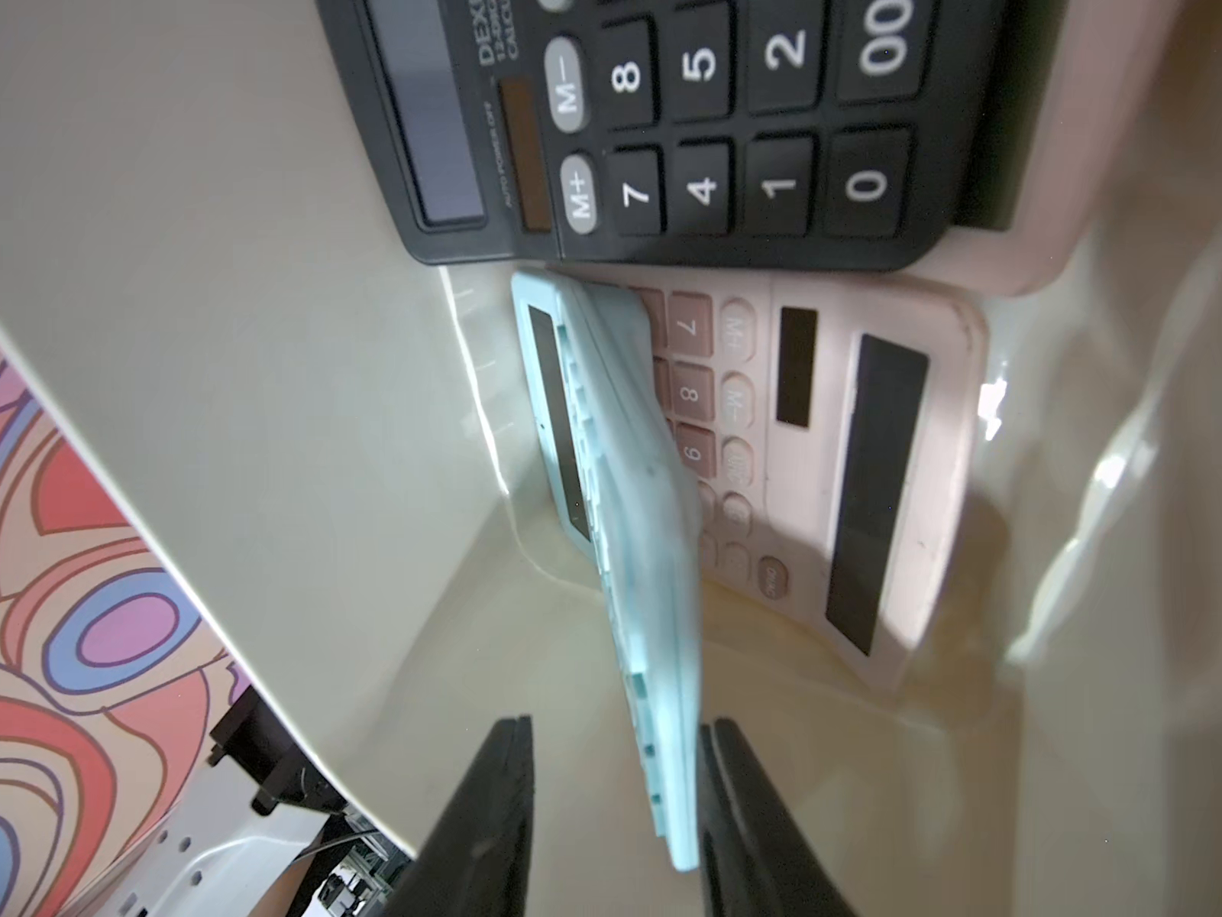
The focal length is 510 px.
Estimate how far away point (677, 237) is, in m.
0.12
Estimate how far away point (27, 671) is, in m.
0.44
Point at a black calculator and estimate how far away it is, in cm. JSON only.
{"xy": [722, 131], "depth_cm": 11.0}
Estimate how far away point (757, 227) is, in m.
0.11
